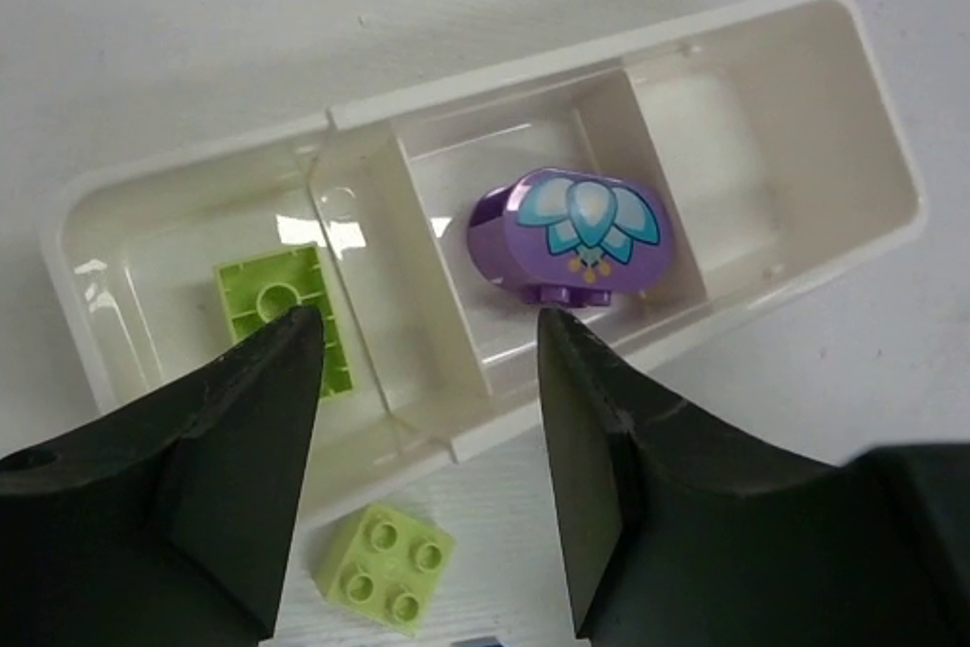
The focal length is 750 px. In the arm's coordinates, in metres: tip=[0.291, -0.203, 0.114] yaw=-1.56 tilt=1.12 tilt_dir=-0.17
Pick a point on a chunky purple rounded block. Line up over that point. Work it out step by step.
Chunky purple rounded block: pixel (569, 240)
Where the gripper would land: (355, 348)
Offset right in the picture ≈ 0.066 m
Offset up in the picture ≈ 0.034 m
Picture right, in the arm's axes = (cos(yaw), sin(yaw)) = (cos(-1.56), sin(-1.56)) = (0.011, -1.000)
Picture up, in the arm's axes = (-sin(yaw), cos(yaw)) = (1.000, 0.011)
Move = offset right × picture right + offset up × picture up = 0.066 × (0.011, -1.000) + 0.034 × (1.000, 0.011) = (0.035, -0.066) m
New position = tip + move = (0.291, -0.203) + (0.035, -0.066) = (0.326, -0.269) m
Distance to move = √(0.035² + (-0.066)²) = 0.075 m
Lined up before the move (within 0.02 m)? 0.075 ≥ 0.02, so no
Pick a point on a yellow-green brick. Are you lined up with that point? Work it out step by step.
Yellow-green brick: pixel (385, 561)
Where the gripper would land: (355, 348)
Offset right in the picture ≈ 0.013 m
Offset up in the picture ≈ -0.064 m
Picture right, in the arm's axes = (cos(yaw), sin(yaw)) = (cos(-1.56), sin(-1.56)) = (0.011, -1.000)
Picture up, in the arm's axes = (-sin(yaw), cos(yaw)) = (1.000, 0.011)
Move = offset right × picture right + offset up × picture up = 0.013 × (0.011, -1.000) + (-0.064) × (1.000, 0.011) = (-0.064, -0.014) m
New position = tip + move = (0.291, -0.203) + (-0.064, -0.014) = (0.227, -0.217) m
Distance to move = √((-0.064)² + (-0.014)²) = 0.066 m
Lined up (within 0.02 m)? 0.066 ≥ 0.02, so no
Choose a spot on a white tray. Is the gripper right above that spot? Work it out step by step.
White tray: pixel (747, 111)
Where the gripper would land: (355, 348)
Offset right in the picture ≈ 0.169 m
Offset up in the picture ≈ 0.102 m
Picture right, in the arm's axes = (cos(yaw), sin(yaw)) = (cos(-1.56), sin(-1.56)) = (0.011, -1.000)
Picture up, in the arm's axes = (-sin(yaw), cos(yaw)) = (1.000, 0.011)
Move = offset right × picture right + offset up × picture up = 0.169 × (0.011, -1.000) + 0.102 × (1.000, 0.011) = (0.104, -0.168) m
New position = tip + move = (0.291, -0.203) + (0.104, -0.168) = (0.395, -0.371) m
Distance to move = √(0.104² + (-0.168)²) = 0.198 m
Lined up (within 0.02 m)? 0.198 ≥ 0.02, so no
